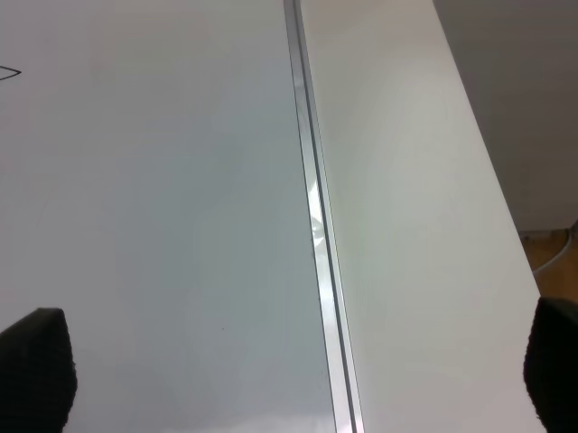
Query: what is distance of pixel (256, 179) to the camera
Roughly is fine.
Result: Roughly 0.47 meters.
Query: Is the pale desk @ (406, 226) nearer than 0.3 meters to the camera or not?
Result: no
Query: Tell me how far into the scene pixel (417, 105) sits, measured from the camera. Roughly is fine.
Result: Roughly 0.55 meters from the viewpoint.
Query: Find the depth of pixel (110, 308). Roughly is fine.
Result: Looks like 0.39 meters.
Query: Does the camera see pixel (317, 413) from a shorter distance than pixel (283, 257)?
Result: yes
